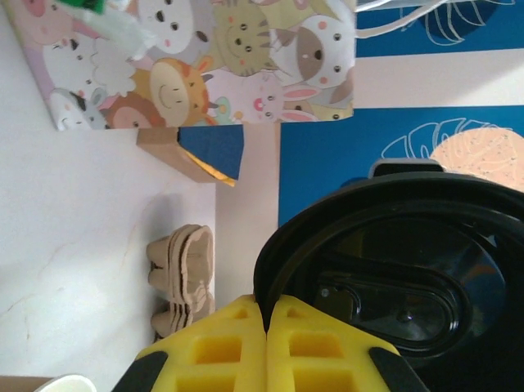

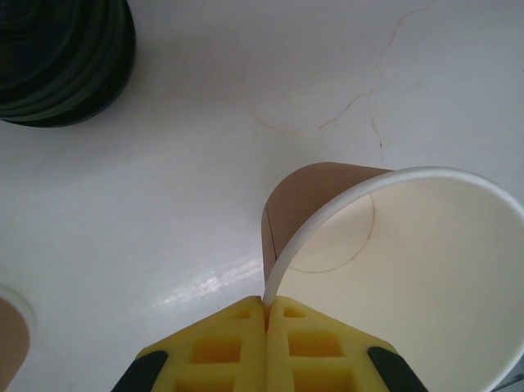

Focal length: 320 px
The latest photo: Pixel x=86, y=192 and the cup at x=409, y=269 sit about 18cm from each other.
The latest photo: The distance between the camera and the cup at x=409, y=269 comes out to 14cm.
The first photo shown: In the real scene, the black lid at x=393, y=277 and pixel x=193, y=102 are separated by 22cm, point to point.
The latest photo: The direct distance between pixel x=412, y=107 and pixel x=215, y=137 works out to 13cm.
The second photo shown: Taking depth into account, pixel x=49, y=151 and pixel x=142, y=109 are 6cm apart.
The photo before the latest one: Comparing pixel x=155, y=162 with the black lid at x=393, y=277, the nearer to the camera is the black lid at x=393, y=277.
